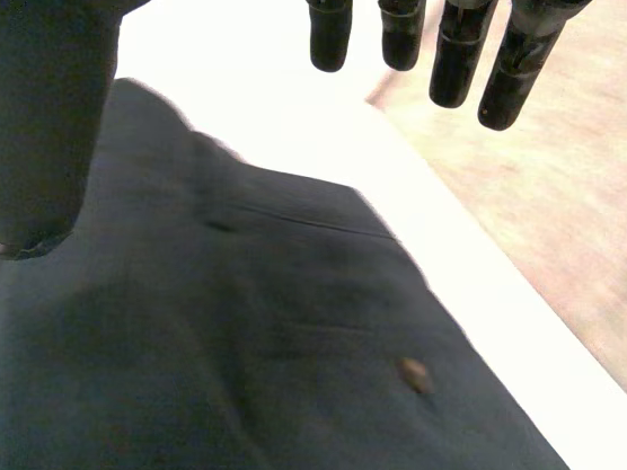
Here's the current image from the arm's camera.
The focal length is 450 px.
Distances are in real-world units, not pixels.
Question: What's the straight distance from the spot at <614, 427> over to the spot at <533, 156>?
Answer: 15.9 inches

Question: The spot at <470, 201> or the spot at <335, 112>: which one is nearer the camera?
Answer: the spot at <335, 112>

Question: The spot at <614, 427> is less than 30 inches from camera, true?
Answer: yes

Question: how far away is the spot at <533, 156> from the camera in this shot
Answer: 27.5 inches

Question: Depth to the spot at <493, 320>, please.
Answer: 18.3 inches

